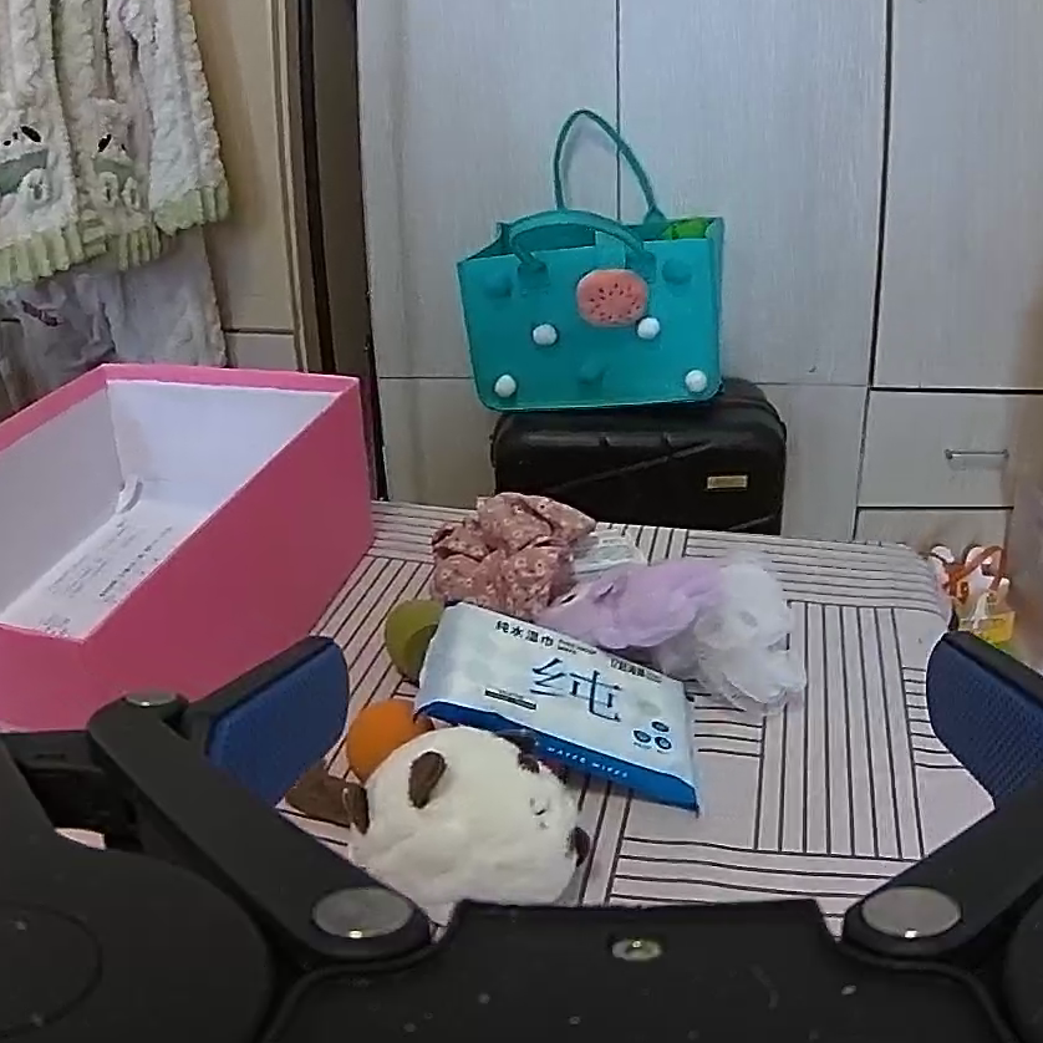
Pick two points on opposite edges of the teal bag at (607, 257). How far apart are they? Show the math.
Actual size ≈ 30.1 cm
Opposite edges: (458, 264), (721, 253)
Size in the image = √((721 − 458)² + (264 − 253)²) = 263 px
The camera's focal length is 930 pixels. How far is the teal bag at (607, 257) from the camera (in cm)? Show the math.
Distance = focal length × actual size ÷ size in the image = 930 × 30.1 ÷ 263 = 106.4 cm
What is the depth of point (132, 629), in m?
0.32
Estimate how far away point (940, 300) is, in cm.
121.6
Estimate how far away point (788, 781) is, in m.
0.39
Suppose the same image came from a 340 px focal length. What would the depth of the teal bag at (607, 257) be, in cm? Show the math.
Distance = focal length × actual size ÷ size in the image = 340 × 30.1 ÷ 263 = 38.9 cm
